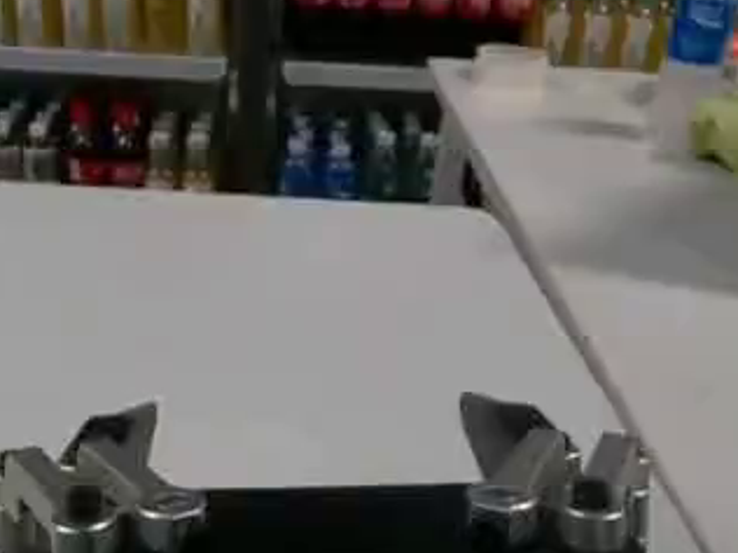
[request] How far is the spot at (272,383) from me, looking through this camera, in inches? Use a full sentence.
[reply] The camera is separated from the spot at (272,383) by 16.8 in.
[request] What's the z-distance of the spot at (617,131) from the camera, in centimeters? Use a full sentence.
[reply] The depth of the spot at (617,131) is 94.9 cm.
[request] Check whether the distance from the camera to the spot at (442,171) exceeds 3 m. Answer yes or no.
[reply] no
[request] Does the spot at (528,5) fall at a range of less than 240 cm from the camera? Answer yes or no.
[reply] yes
